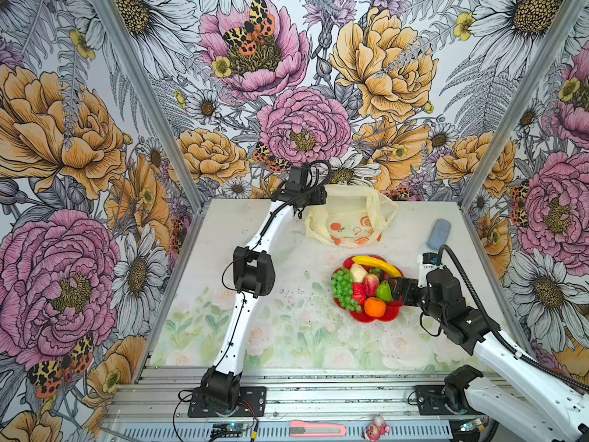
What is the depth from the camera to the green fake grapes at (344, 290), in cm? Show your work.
Edge pixels: (338, 269), (349, 310)
True size ~ 13.4 cm
Size in the image = sqrt((349 - 338)**2 + (310 - 269)**2) = 42 px
Focal length ~ 280 px
Distance = focal length * true size / size in the image = 280 * 13.4 / 42 = 89.3 cm
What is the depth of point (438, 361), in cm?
82.5
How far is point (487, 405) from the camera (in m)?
0.593
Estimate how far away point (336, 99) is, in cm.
92.9
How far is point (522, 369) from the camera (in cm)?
48.5
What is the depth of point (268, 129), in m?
1.008
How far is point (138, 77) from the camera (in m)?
0.838
